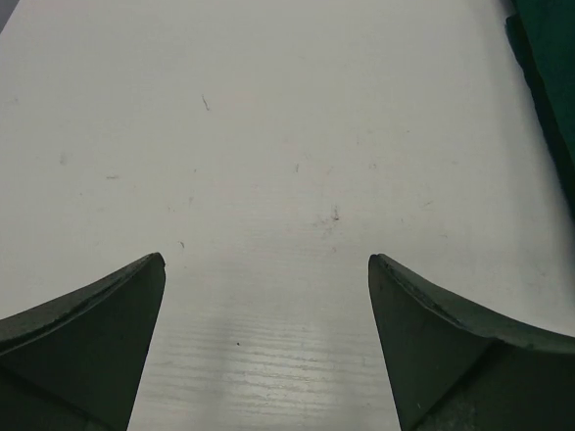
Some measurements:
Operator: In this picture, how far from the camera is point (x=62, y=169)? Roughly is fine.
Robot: 26 centimetres
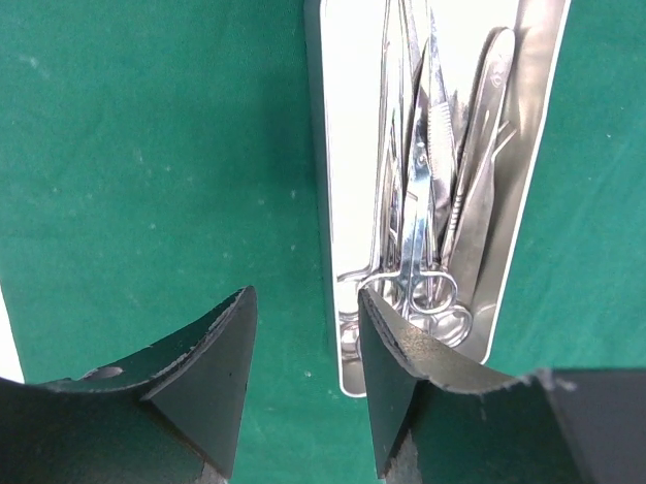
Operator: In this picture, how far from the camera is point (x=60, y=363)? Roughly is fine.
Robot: 20 centimetres
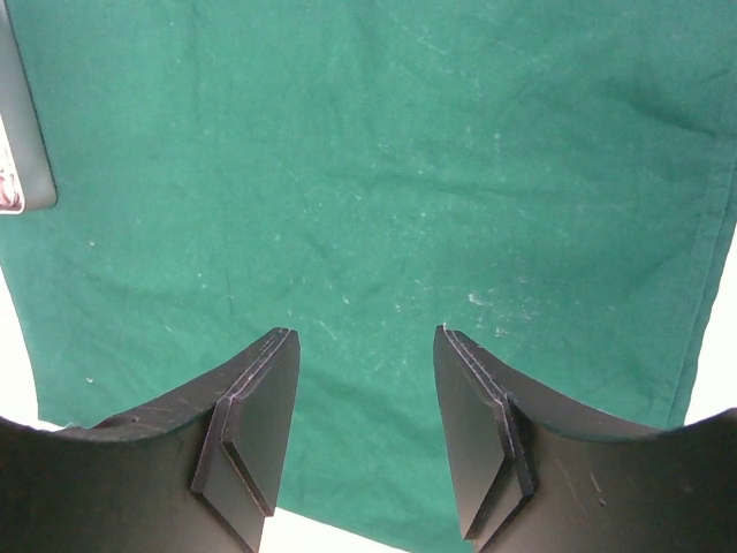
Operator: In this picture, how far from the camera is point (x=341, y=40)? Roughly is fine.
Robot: 26 centimetres
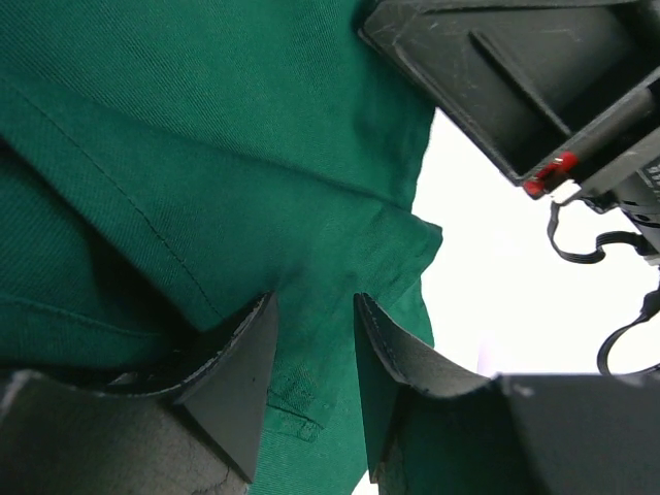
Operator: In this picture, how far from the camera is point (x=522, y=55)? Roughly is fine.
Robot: 14 centimetres
